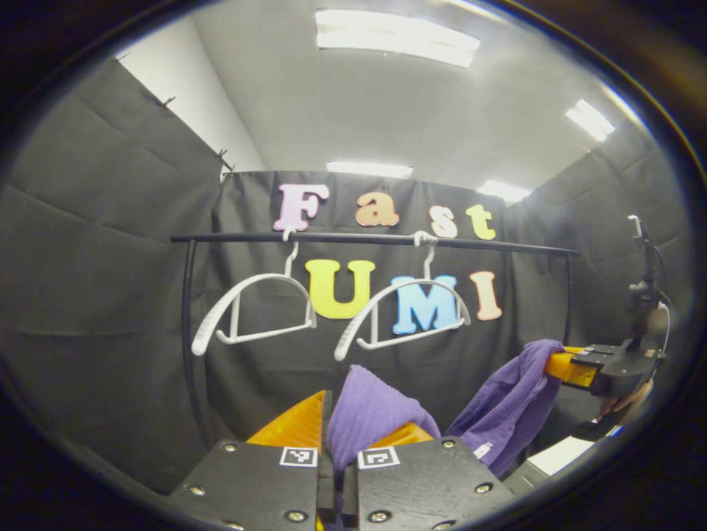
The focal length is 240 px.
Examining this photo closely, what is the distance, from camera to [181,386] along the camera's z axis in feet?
2.182

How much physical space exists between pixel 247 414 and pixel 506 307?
1.337m

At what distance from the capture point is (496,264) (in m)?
1.034

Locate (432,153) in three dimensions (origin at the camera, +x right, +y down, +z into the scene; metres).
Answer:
(1.017, -1.577, 2.514)

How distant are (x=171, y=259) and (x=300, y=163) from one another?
8.909 feet

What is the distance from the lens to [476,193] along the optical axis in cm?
119.7

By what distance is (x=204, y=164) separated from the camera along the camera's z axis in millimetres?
1031

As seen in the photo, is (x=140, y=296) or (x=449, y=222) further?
(x=449, y=222)

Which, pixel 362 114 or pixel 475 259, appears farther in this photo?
pixel 362 114

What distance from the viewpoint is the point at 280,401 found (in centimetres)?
79.1

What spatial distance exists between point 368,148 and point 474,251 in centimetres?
227.1

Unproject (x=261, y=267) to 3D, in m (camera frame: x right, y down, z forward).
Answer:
(-0.430, 0.009, 1.038)

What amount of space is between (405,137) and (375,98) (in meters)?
0.702

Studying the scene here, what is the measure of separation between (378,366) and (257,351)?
519mm

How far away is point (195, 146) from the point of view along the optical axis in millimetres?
924

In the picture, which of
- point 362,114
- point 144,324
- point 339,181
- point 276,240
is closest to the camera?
point 276,240

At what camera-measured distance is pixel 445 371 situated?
0.931 metres

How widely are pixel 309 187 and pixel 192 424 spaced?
1.515 m

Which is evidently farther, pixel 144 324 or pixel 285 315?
pixel 285 315

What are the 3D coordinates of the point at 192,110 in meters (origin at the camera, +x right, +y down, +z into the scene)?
(-1.127, -1.305, 1.032)

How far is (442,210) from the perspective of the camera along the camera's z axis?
1185mm

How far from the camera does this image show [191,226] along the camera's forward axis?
3.058 feet

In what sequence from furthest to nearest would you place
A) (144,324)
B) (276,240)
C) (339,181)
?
(339,181) → (144,324) → (276,240)
